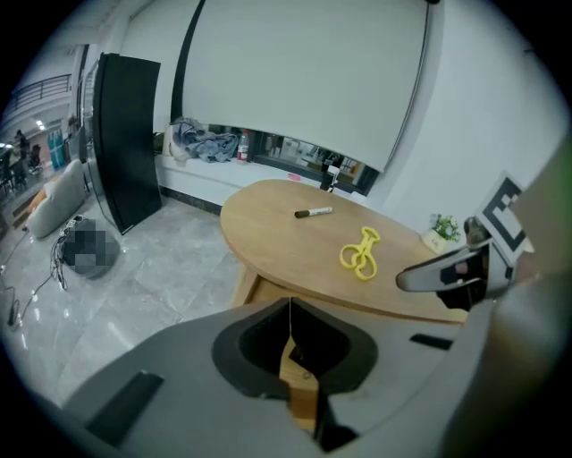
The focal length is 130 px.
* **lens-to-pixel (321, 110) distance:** 600 mm
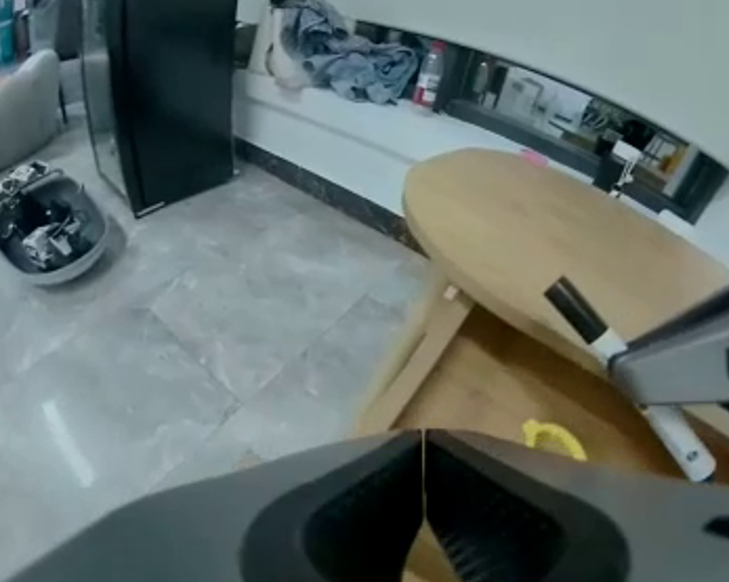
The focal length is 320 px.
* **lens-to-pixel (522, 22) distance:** 613 mm
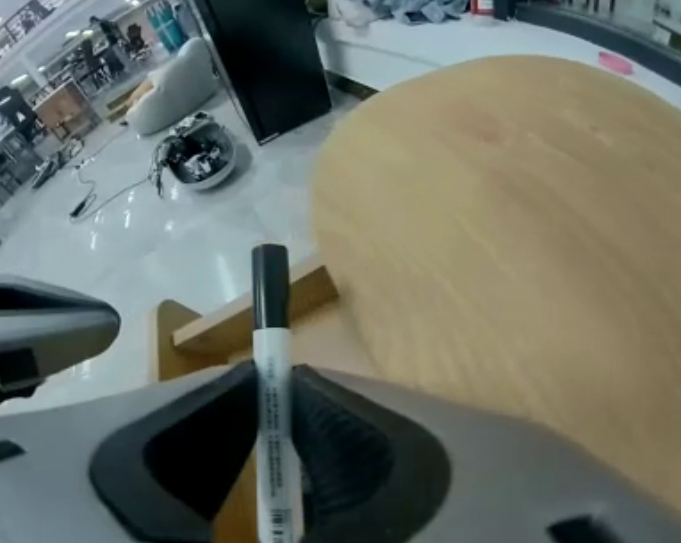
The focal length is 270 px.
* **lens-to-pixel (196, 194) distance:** 976 mm
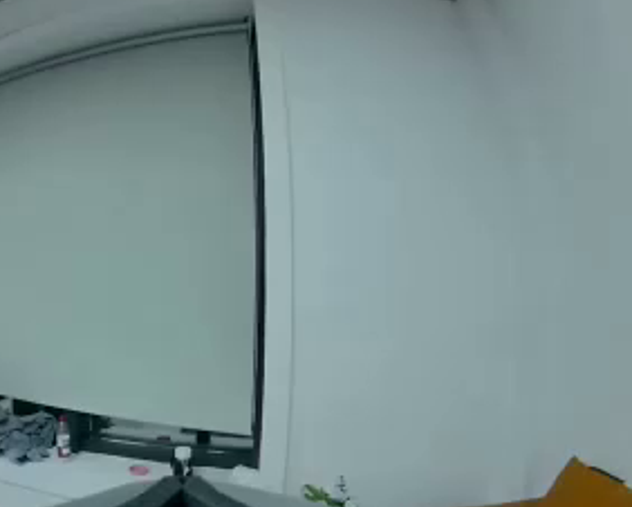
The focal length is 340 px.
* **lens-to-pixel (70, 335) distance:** 1204 mm
